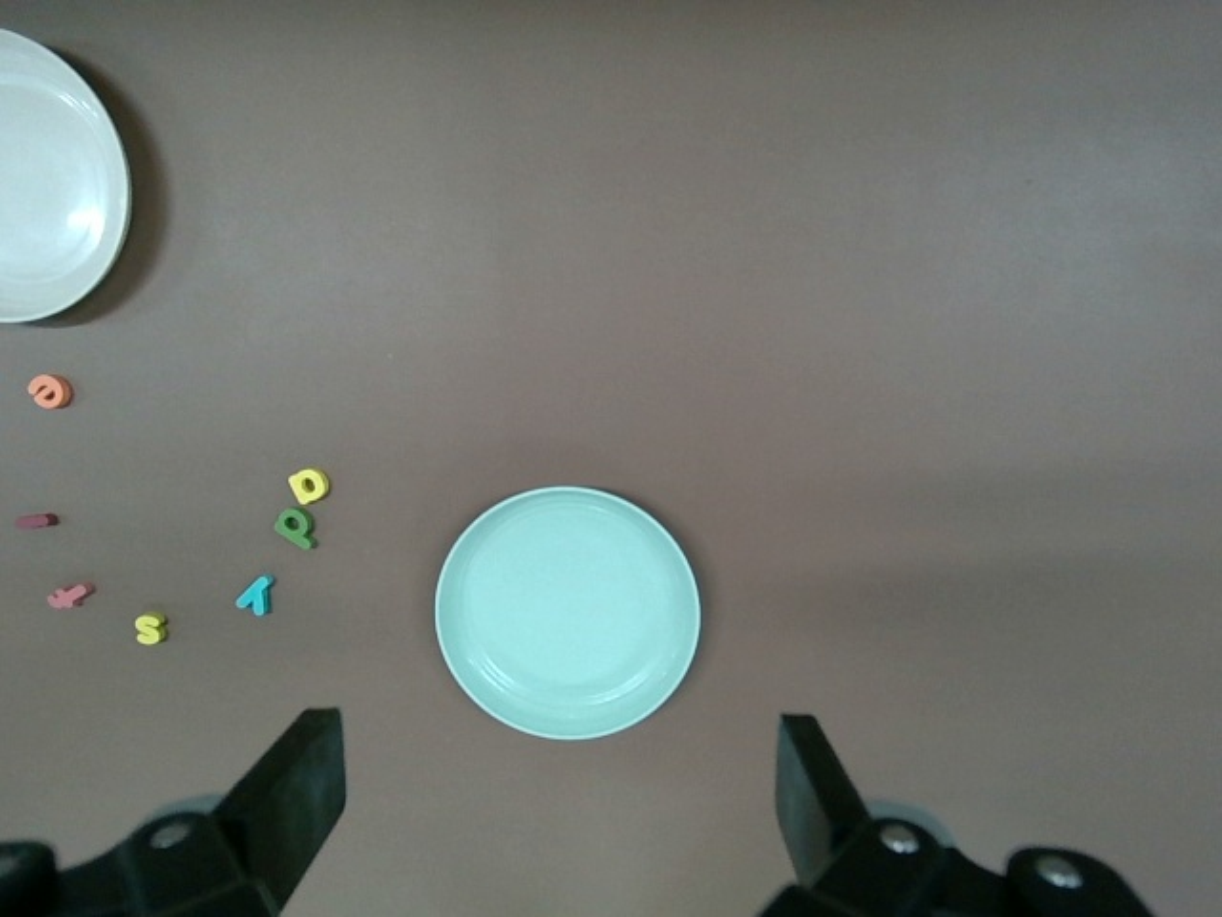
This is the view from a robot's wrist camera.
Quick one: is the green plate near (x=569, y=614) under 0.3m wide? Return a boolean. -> True
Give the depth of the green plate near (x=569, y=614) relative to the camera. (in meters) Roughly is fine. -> About 0.57m.
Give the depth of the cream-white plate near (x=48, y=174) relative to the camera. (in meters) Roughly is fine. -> About 0.53m.
